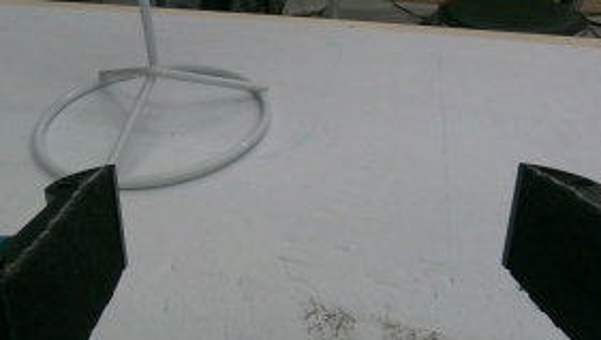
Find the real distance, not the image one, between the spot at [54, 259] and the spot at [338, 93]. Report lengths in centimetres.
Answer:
25.0 centimetres
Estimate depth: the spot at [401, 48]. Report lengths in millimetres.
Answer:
361 millimetres
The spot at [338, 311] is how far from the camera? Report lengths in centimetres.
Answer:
16.8 centimetres
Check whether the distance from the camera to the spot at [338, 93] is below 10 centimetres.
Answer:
no
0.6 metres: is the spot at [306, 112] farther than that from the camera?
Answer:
no
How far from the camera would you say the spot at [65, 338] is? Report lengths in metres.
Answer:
0.069 metres
